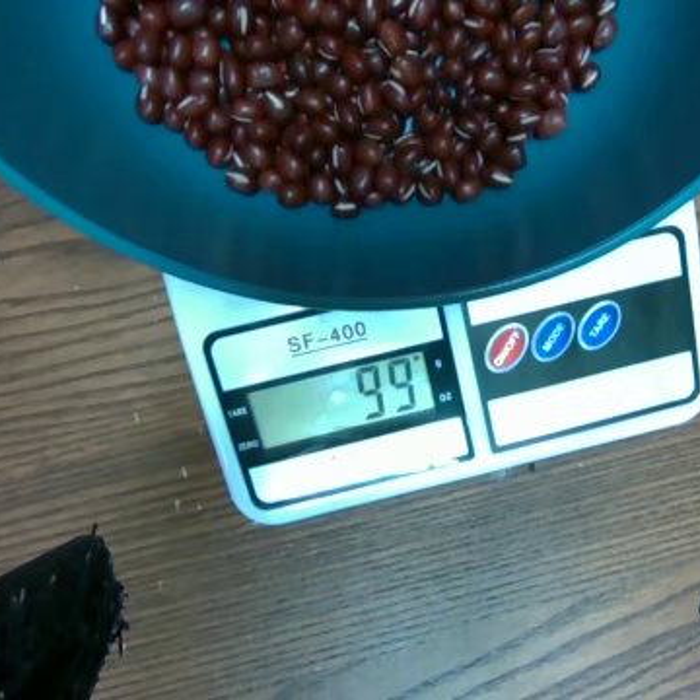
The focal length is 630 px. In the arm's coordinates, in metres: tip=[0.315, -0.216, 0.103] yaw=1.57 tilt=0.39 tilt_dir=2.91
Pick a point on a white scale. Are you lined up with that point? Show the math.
White scale: pixel (372, 405)
Spot straight below the gripper: (396, 440)
Gap right in the picture: about -0.008 m
Gap up in the picture: about 0.011 m
Picture right, in the arm's axes = (cos(yaw), sin(yaw)) = (cos(1.57), sin(1.57)) = (0.001, 1.000)
Picture up, in the arm's axes = (-sin(yaw), cos(yaw)) = (-1.000, 0.001)
Move = gap right * picture right + gap up * picture up = -0.008 * (0.001, 1.000) + 0.011 * (-1.000, 0.001) = (-0.011, -0.008) m
New position = tip + move = (0.315, -0.216) + (-0.011, -0.008) = (0.304, -0.224) m
Distance to move = sqrt((-0.011)^2 + (-0.008)^2) = 0.014 m
Lined up (within 0.02 m)? 0.014 < 0.02, so yes
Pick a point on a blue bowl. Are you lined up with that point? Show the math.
Blue bowl: pixel (4, 65)
Spot straight below the gripper: (396, 440)
Gap right in the picture: about -0.073 m
Gap up in the picture: about 0.083 m
Picture right, in the arm's axes = (cos(yaw), sin(yaw)) = (cos(1.57), sin(1.57)) = (0.001, 1.000)
Picture up, in the arm's axes = (-sin(yaw), cos(yaw)) = (-1.000, 0.001)
Move = gap right * picture right + gap up * picture up = -0.073 * (0.001, 1.000) + 0.083 * (-1.000, 0.001) = (-0.083, -0.073) m
New position = tip + move = (0.315, -0.216) + (-0.083, -0.073) = (0.232, -0.289) m
Distance to move = sqrt((-0.083)^2 + (-0.073)^2) = 0.111 m
Lined up (within 0.02 m)? 0.111 >= 0.02, so no
